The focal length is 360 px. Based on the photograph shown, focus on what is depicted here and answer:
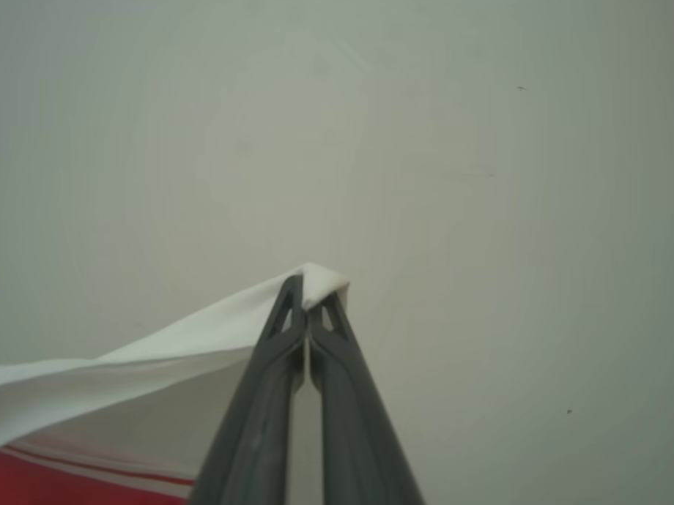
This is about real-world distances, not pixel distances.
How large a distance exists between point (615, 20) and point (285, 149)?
15.35 inches

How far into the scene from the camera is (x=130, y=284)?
42.3 cm

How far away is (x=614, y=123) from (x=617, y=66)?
0.063 meters

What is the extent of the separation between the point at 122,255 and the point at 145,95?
0.191 metres

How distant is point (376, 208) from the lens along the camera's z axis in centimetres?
42.0

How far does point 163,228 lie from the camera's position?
16.59 inches

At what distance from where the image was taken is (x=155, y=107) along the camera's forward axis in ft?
1.389

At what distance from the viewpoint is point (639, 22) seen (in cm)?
40.4

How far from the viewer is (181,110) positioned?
42.4 cm

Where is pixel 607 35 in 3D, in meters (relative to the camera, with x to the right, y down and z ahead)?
(0.296, -0.238, 0.406)

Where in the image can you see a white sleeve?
(313, 279)

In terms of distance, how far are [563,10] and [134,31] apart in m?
0.487

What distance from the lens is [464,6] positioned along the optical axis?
41.9 cm

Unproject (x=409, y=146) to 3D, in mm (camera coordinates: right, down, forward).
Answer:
(82, -120, 417)

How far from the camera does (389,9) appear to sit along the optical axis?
0.423m
